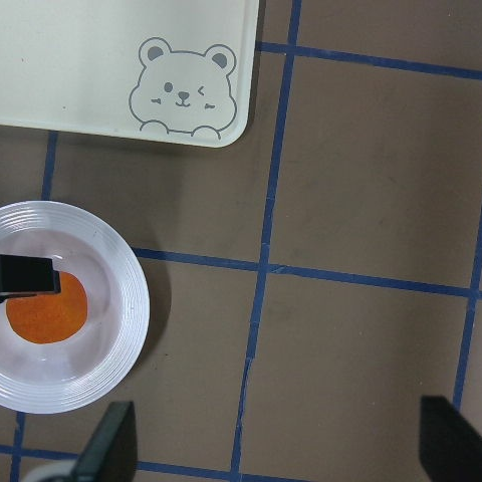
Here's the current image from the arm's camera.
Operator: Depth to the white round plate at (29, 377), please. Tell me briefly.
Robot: Maybe 0.494 metres.
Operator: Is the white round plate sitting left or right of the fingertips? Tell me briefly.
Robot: From what I can see, left.
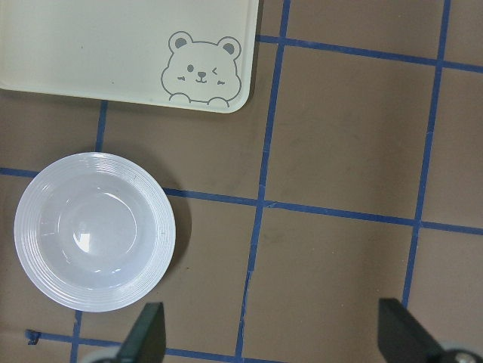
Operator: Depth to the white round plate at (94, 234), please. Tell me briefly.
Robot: Maybe 0.509 metres.
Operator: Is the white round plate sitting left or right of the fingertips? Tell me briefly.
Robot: From what I can see, left.
